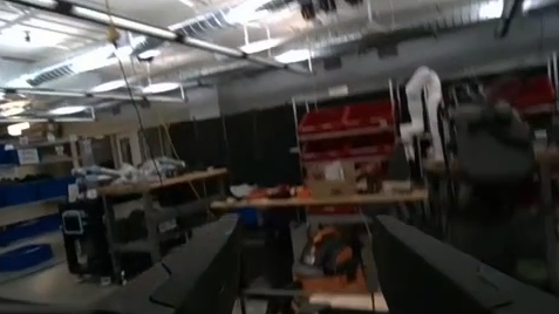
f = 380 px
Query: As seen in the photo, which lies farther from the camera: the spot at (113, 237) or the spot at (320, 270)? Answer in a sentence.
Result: For the spot at (113, 237) versus the spot at (320, 270), the deeper object is the spot at (113, 237).
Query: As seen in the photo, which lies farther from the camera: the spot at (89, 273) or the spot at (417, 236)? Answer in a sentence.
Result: For the spot at (89, 273) versus the spot at (417, 236), the deeper object is the spot at (89, 273).
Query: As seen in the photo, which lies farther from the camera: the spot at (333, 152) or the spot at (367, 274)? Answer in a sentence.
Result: For the spot at (333, 152) versus the spot at (367, 274), the deeper object is the spot at (333, 152).
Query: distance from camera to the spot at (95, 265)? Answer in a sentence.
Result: The spot at (95, 265) has a depth from the camera of 3.65m.
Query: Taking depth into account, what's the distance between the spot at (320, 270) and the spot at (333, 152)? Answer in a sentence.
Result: The segment joining the spot at (320, 270) and the spot at (333, 152) has a length of 2.19m.
